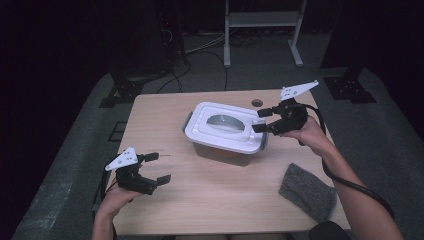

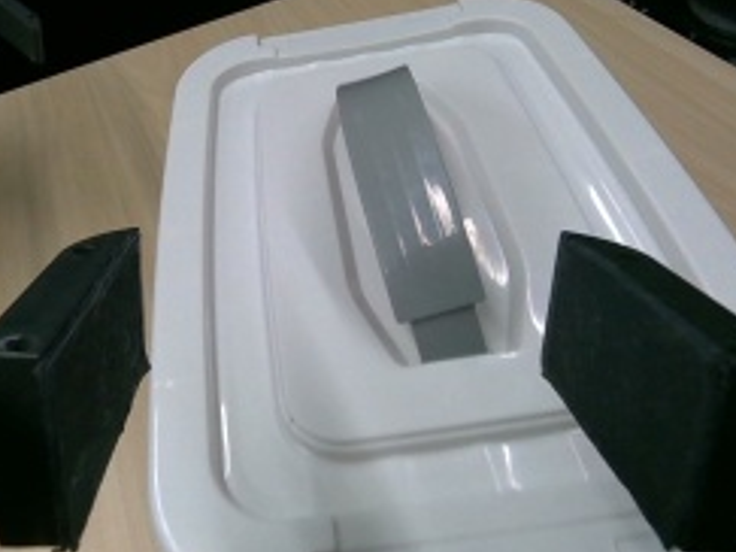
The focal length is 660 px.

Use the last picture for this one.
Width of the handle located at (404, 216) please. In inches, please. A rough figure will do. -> I'd say 1 inch.
